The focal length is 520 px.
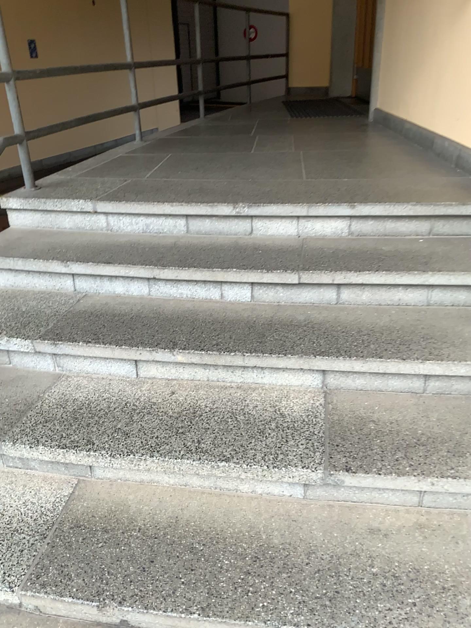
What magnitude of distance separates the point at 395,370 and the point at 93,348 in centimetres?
95

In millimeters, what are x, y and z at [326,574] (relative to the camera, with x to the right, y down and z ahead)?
(215, 626, 1221)

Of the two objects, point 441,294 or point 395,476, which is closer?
point 395,476

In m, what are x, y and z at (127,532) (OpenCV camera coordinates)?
(-0.28, 0.58, 1.34)

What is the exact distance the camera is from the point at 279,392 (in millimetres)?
1621

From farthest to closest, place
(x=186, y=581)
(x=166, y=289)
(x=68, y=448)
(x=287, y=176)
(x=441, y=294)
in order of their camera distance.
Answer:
(x=287, y=176)
(x=166, y=289)
(x=441, y=294)
(x=68, y=448)
(x=186, y=581)

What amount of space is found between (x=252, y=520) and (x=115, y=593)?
38cm

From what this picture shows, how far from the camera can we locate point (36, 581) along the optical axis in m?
1.23

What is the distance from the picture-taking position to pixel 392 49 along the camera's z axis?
3.40 meters

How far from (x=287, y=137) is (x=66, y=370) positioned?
2494 mm

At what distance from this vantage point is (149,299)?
1.92m

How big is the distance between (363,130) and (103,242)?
2.53 metres

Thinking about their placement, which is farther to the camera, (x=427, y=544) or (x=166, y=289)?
(x=166, y=289)

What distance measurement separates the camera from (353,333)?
1670 millimetres

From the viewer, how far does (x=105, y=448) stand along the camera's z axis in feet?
4.74

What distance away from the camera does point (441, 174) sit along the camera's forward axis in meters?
2.40

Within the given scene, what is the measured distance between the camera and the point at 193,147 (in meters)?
3.38

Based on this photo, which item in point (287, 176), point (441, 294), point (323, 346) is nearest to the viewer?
point (323, 346)

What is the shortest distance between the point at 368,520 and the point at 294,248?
945 mm

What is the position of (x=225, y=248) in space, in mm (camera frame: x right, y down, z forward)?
(-33, -221, 1940)

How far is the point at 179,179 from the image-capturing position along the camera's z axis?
8.00 feet

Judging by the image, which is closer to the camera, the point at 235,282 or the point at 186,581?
the point at 186,581

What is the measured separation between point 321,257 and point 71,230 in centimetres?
109
